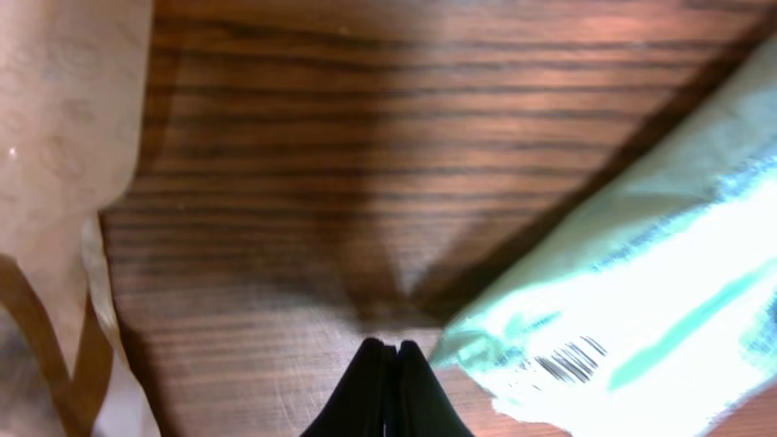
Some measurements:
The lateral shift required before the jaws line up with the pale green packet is 50mm right.
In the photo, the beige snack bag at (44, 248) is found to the left of the gripper.
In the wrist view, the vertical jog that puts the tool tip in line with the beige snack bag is 36mm up.
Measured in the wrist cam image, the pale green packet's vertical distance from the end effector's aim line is 12mm up.
